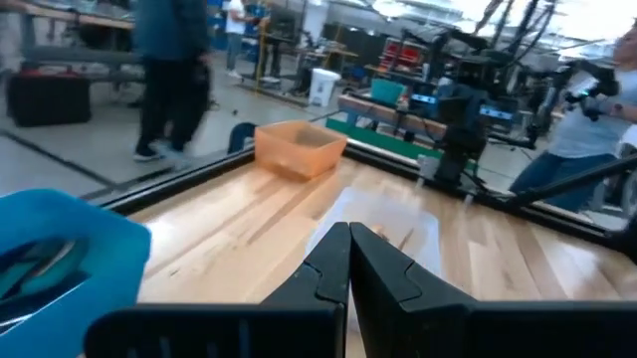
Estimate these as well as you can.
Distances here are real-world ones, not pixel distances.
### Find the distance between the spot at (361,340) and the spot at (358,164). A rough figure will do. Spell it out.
fifty centimetres

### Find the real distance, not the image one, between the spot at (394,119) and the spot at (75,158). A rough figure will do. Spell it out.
two hundred twenty-one centimetres

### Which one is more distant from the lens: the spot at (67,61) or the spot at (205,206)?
the spot at (67,61)

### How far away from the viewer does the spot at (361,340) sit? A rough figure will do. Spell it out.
twenty-nine centimetres

